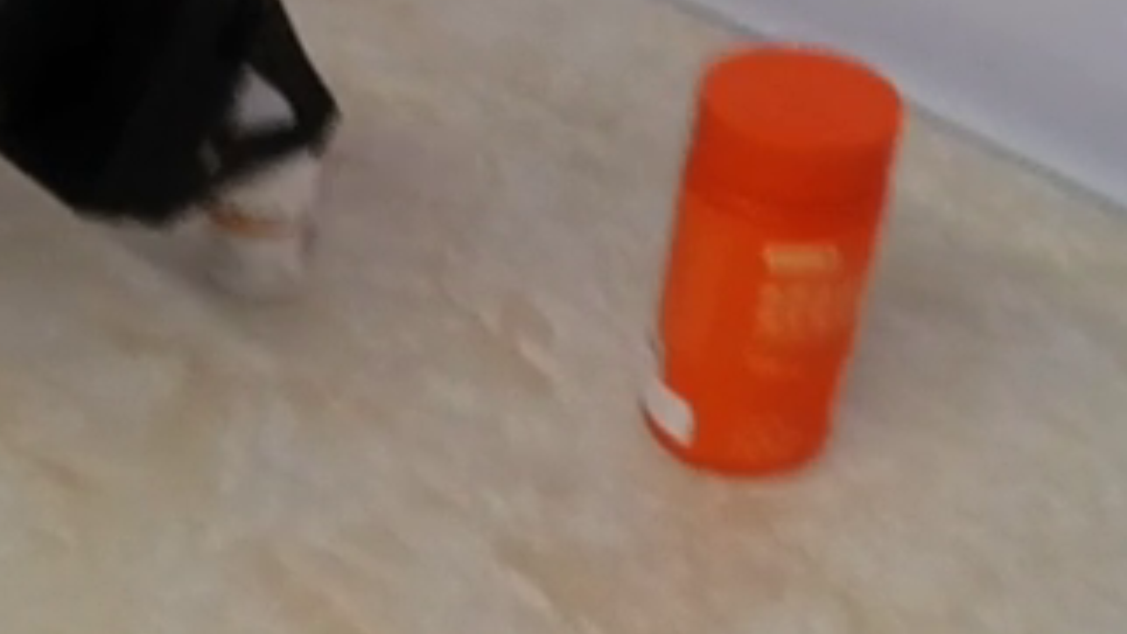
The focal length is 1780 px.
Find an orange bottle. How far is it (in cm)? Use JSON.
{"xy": [796, 124], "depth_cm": 41.8}
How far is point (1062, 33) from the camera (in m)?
0.62
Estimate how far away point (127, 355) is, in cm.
50.6
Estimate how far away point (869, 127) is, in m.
0.42
